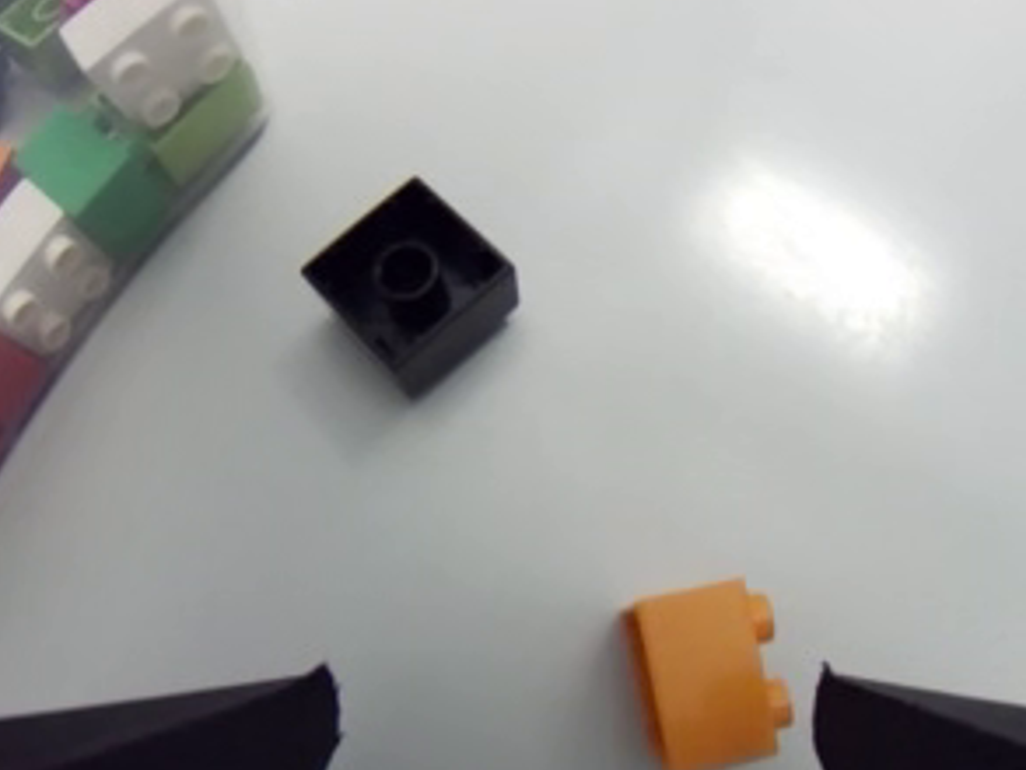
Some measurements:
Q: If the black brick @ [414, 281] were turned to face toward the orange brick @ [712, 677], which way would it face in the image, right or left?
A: right
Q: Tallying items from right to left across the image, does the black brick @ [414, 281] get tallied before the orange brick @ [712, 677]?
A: no
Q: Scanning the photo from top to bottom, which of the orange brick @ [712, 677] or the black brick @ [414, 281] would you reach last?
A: the orange brick
